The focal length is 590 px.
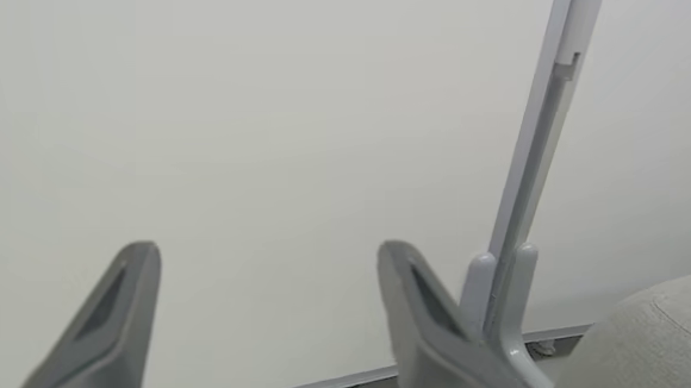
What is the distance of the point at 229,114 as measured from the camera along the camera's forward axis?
55.2 cm

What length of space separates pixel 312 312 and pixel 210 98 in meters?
0.295

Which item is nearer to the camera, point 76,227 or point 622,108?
point 76,227

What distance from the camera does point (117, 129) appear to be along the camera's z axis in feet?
1.666

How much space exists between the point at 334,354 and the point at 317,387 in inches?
2.15

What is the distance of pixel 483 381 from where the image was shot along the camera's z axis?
0.072 meters

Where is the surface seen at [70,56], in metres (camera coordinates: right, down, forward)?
(-0.228, -0.115, 0.467)

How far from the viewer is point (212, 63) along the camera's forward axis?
0.525m

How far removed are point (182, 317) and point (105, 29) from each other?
1.010 feet

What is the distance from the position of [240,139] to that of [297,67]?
0.089 metres

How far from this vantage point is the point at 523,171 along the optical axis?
768 millimetres

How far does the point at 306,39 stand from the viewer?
1.836 feet

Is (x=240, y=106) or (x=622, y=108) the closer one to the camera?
(x=240, y=106)

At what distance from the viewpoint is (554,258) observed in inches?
34.69

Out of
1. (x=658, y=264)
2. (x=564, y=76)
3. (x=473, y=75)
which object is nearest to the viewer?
(x=473, y=75)

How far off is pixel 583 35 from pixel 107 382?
747mm

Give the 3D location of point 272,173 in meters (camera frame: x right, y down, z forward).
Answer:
(-0.077, -0.022, 0.598)

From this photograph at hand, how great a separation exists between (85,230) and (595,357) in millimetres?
496

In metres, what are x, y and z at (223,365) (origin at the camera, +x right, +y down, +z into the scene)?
(-0.144, 0.202, 0.669)

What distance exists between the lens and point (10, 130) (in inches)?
18.31

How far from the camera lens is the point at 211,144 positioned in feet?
1.823

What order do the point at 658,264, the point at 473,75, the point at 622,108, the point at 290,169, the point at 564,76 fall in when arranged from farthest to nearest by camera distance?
the point at 658,264
the point at 622,108
the point at 564,76
the point at 473,75
the point at 290,169

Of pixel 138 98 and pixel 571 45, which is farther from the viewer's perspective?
pixel 571 45
